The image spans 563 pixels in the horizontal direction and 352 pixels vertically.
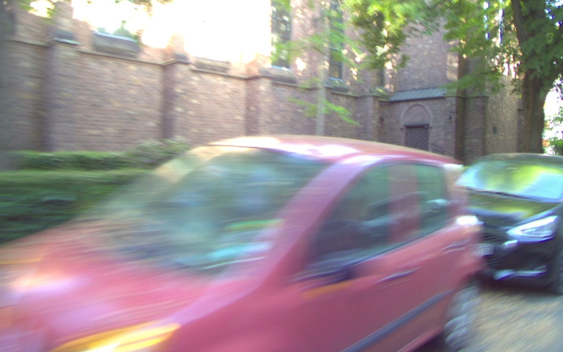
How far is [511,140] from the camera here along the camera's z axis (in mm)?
34813

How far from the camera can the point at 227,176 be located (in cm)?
255

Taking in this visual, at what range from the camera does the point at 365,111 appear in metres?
29.0

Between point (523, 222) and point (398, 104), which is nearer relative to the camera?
point (523, 222)

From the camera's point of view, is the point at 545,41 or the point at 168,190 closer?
the point at 168,190

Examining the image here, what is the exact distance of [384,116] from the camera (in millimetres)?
31101

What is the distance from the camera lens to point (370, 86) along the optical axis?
28574 mm

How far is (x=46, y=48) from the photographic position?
618 inches

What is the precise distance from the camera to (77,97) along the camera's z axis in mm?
16646

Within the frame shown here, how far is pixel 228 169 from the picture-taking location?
2.64m

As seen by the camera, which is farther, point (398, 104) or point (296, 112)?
point (398, 104)

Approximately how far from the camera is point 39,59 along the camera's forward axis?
1562 cm

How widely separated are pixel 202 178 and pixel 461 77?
25.7m

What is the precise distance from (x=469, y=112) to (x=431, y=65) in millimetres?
4165

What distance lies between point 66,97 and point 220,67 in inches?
318

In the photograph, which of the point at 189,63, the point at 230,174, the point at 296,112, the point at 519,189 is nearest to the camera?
the point at 230,174

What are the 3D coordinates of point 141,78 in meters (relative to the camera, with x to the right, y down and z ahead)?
(-6.10, -4.05, 18.45)

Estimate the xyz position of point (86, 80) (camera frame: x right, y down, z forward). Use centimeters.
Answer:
(-778, -365, 1685)

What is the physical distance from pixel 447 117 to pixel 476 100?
6.71 feet

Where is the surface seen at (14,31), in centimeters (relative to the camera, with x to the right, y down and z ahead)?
(-367, -191, 571)

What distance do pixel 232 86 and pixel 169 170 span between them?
19476 millimetres

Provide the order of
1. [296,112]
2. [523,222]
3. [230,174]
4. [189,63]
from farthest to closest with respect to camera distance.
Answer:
[296,112] > [189,63] > [523,222] > [230,174]

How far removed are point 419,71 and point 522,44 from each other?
13.9 metres
